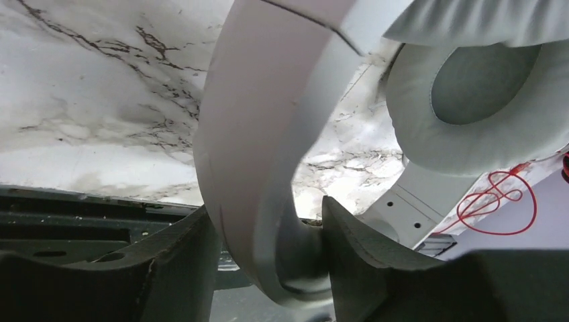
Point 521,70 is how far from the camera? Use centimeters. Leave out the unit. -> 13.7
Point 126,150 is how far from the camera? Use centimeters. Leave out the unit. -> 15.6
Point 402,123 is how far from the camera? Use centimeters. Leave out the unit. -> 17.2
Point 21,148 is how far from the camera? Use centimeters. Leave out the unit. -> 13.2
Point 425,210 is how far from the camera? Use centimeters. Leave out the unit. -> 18.9
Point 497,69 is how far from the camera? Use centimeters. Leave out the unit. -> 14.5
